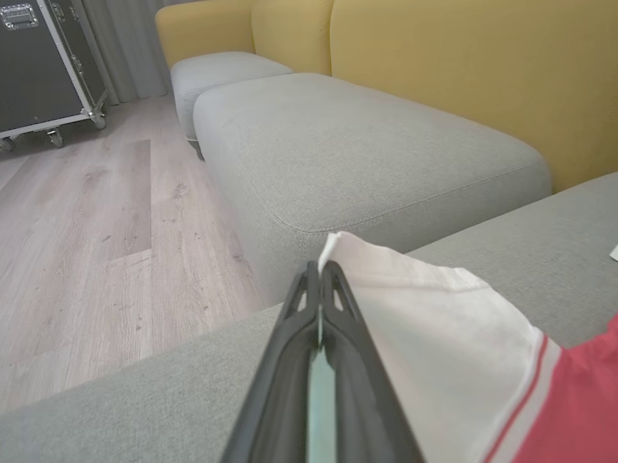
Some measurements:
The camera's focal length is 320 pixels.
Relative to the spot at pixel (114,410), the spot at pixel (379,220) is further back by 24 cm.
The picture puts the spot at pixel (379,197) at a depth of 48 cm.
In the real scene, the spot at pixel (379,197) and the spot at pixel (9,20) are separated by 224 cm, point to point.
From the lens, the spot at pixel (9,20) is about 159 cm away.
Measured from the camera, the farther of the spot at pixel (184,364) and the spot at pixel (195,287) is the spot at pixel (195,287).
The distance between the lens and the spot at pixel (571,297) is 25 cm.
